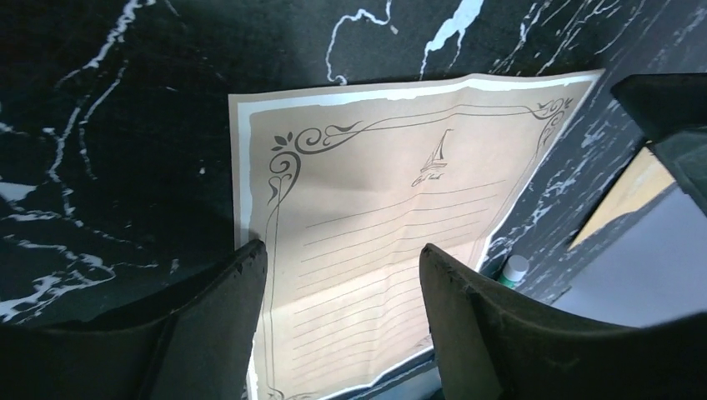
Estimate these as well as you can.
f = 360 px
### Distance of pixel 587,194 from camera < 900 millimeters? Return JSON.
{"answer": true}

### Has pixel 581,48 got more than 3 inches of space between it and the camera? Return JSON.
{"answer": true}

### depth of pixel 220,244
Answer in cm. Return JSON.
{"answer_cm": 13.7}

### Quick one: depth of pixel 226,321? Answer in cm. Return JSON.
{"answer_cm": 9.9}

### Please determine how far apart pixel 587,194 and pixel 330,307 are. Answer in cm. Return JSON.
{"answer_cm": 28.8}

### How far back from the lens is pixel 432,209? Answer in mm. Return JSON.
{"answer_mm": 202}

